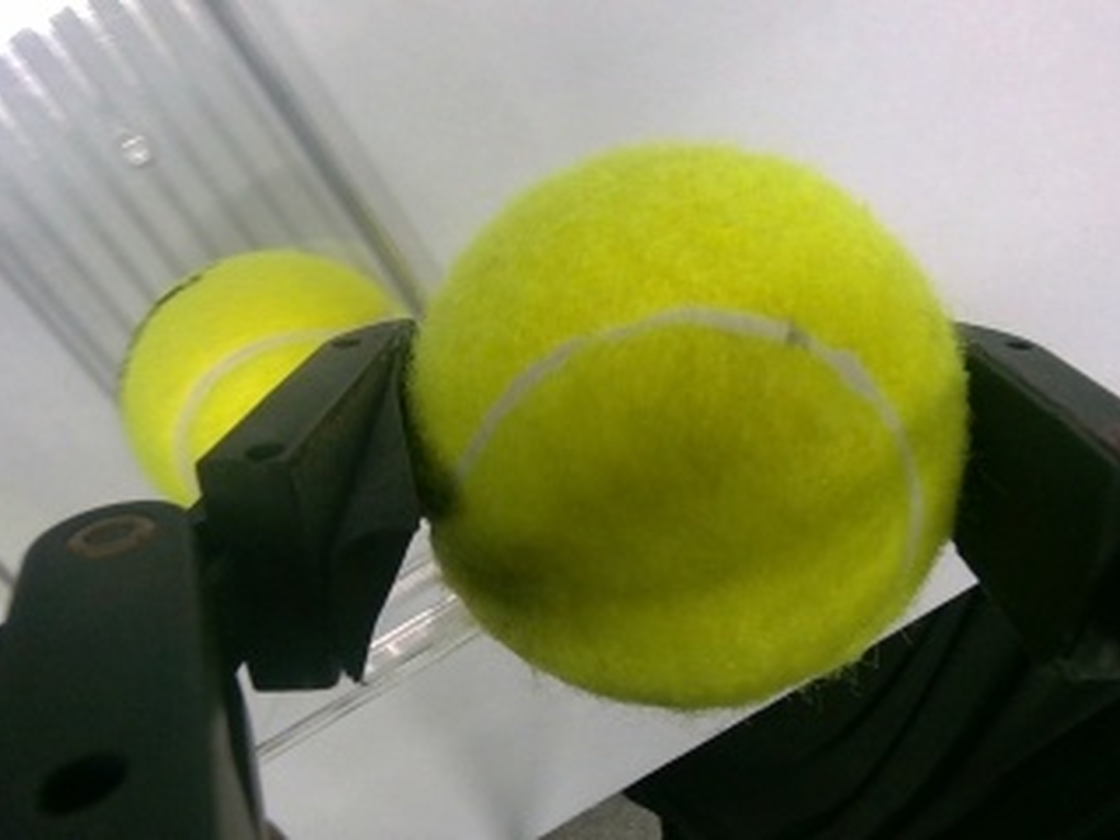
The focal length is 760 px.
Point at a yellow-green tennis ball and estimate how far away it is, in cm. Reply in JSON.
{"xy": [687, 383], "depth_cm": 7.8}
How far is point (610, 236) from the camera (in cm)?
8.2
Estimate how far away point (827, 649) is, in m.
0.088
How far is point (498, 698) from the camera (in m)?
0.251
